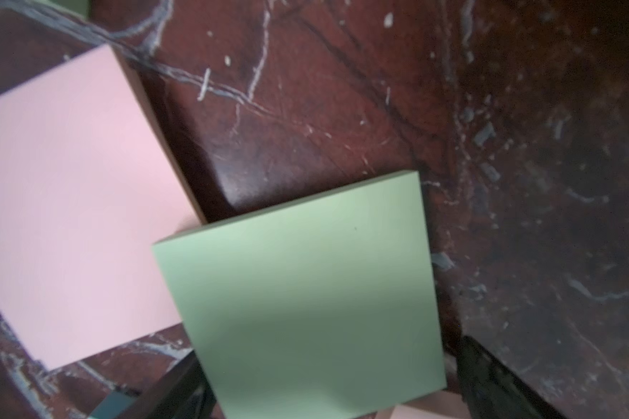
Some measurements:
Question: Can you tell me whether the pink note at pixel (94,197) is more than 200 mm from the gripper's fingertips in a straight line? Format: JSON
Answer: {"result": false}

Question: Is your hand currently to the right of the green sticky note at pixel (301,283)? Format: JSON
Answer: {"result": true}

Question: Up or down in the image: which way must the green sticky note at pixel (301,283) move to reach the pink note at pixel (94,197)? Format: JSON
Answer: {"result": "up"}

